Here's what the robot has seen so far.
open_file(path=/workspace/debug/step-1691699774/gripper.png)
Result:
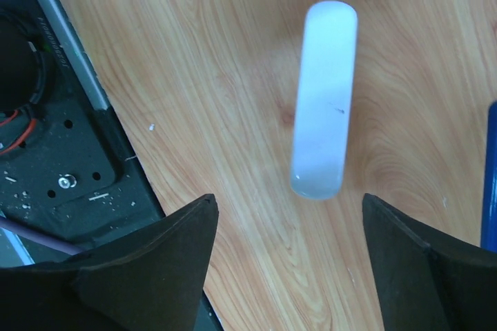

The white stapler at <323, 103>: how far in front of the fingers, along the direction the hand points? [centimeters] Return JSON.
{"answer_cm": 3.8}
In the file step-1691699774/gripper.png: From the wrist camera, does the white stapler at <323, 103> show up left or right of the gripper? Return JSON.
{"answer": "right"}
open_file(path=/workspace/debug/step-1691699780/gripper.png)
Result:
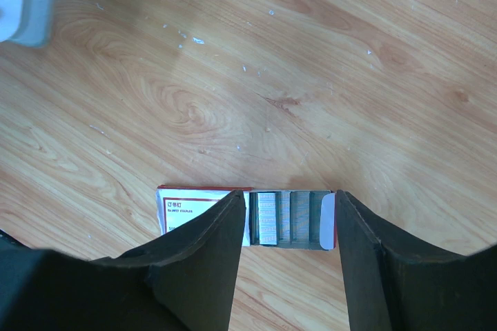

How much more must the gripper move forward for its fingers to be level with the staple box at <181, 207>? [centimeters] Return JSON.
{"answer_cm": 2.6}
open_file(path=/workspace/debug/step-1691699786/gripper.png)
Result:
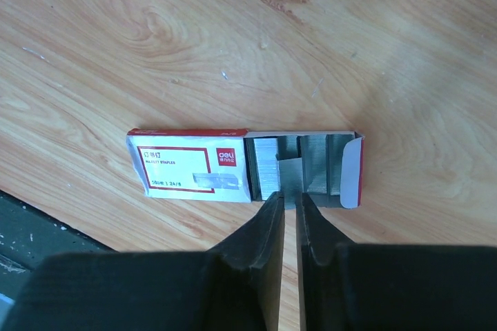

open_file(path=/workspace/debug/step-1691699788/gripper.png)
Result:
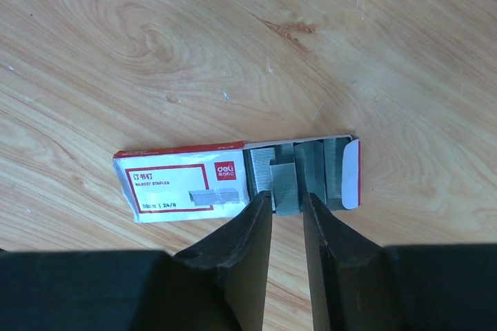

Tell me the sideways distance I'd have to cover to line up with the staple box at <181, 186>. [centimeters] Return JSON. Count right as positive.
{"right_cm": -5.7}
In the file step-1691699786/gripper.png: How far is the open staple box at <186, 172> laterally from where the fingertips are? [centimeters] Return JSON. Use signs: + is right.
{"right_cm": -5.5}
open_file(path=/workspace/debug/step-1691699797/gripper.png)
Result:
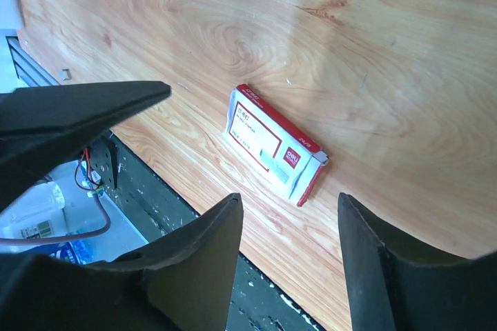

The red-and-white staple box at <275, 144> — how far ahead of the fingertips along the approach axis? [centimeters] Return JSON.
{"answer_cm": 4.1}
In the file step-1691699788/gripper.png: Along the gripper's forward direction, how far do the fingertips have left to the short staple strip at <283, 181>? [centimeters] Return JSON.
{"answer_cm": 1.0}
